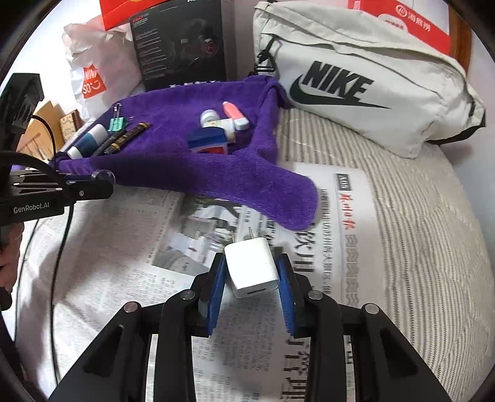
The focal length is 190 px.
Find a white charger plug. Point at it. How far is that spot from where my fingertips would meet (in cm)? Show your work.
Where the fingertips would meet: at (253, 262), depth ≈ 12.9 cm
White charger plug: at (252, 275), depth ≈ 10.2 cm
Ahead = object depth − fingertip depth = 10.2 − 12.9 = -2.7 cm
Right of the fingertips ≈ -0.1 cm
Down from the fingertips ≈ 0.0 cm
Total distance = √(ahead² + right² + down²) = √((-2.7)² + (-0.1)² + 0.0²) = 2.7 cm
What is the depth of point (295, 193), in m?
0.128
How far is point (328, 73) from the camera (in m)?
0.184
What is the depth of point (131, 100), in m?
0.285
